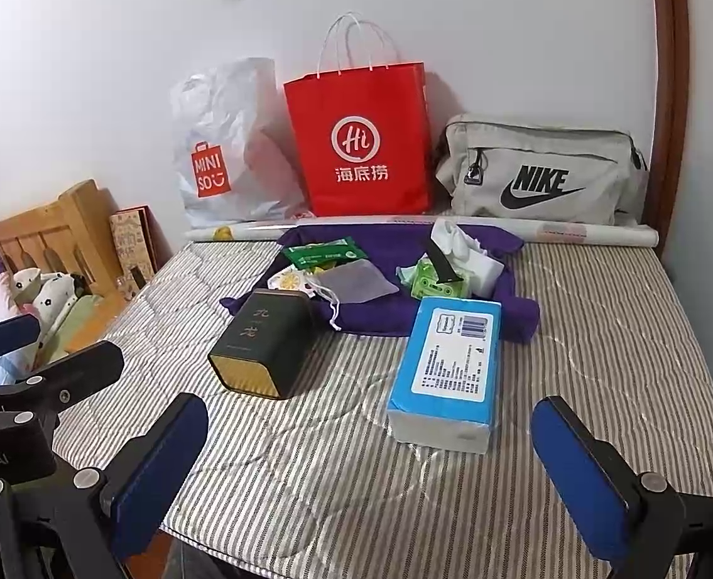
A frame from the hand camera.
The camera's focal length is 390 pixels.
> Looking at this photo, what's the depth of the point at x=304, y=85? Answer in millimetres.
591 mm.
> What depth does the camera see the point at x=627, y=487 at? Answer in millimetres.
62 mm.
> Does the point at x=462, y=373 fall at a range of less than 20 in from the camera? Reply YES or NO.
YES.
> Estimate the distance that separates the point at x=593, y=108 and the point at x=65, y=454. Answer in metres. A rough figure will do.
1.04 m.
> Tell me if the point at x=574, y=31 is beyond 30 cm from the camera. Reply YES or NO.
YES.
